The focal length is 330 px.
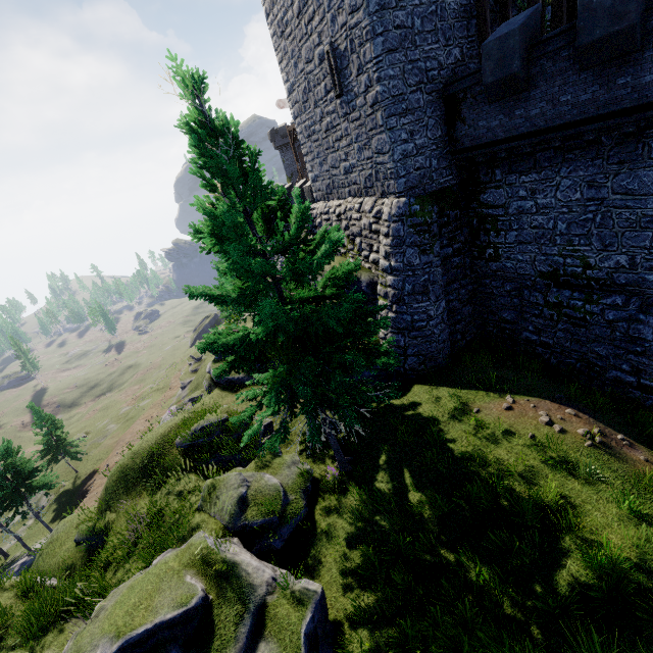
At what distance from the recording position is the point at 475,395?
1292 cm

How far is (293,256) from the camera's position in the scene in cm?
829

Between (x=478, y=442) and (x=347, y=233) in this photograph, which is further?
(x=347, y=233)

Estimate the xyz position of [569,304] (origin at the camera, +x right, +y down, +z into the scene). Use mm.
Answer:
(9806, -884, 13156)

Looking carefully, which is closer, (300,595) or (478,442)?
(300,595)

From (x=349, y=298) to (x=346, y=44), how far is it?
488 inches

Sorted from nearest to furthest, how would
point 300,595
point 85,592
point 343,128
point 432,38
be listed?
1. point 300,595
2. point 85,592
3. point 432,38
4. point 343,128

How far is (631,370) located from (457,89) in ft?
41.5

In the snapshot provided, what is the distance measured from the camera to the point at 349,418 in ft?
27.3

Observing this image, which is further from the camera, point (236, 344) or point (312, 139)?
point (312, 139)

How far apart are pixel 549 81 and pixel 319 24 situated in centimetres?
1009

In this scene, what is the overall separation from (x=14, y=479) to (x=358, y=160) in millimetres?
38093

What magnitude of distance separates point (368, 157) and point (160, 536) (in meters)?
17.2

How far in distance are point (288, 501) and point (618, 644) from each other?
8494 mm

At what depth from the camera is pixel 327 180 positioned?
19859 millimetres

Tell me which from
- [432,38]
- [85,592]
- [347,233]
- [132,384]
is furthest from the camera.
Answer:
[132,384]

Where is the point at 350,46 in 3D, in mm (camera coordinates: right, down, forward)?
(984, -11493, 13398)

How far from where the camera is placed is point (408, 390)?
1491 cm

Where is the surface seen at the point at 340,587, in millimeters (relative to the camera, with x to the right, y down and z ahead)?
(380, 7186, 9000)

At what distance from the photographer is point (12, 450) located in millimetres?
29469

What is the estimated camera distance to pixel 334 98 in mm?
15836

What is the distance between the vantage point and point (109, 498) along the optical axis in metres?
15.0

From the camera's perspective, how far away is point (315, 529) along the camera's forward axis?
35.5 ft
